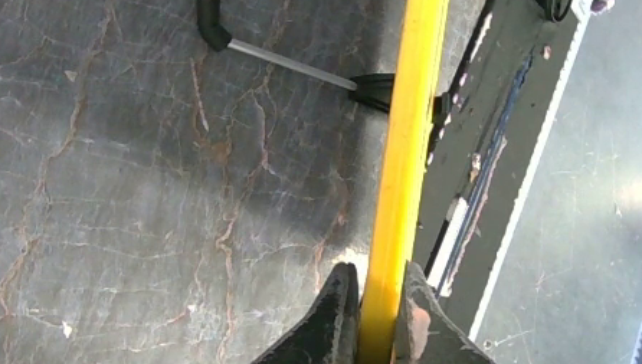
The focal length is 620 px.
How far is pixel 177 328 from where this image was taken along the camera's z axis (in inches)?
12.03

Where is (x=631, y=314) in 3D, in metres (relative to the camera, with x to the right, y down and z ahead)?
(0.361, 0.154, 0.687)

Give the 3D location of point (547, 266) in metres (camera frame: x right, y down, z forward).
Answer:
(0.206, 0.077, 0.545)

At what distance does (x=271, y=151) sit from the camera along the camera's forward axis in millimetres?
335

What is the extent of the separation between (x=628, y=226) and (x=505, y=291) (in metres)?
0.256

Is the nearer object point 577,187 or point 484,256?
point 484,256

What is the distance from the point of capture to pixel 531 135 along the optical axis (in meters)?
0.507

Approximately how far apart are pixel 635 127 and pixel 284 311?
0.498 metres

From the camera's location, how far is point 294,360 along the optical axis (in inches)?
3.49

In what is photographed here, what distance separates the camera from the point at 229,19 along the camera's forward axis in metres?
0.313

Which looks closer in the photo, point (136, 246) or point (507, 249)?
point (136, 246)

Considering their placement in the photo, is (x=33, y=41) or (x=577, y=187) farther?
(x=577, y=187)

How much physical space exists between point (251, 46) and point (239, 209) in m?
0.083

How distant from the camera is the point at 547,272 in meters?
0.546

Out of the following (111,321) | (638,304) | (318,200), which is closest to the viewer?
(111,321)

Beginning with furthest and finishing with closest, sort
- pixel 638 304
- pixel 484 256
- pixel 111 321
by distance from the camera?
pixel 638 304 → pixel 484 256 → pixel 111 321

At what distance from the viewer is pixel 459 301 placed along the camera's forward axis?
0.453m

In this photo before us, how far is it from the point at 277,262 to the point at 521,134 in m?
0.258

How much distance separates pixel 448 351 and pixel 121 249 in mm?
222

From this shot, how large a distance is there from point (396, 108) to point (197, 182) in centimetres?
21.3

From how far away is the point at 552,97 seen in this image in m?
0.526

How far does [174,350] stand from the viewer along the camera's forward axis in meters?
0.305

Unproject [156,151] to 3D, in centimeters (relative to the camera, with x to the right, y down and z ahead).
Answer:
(-7.4, -1.3, 29.2)
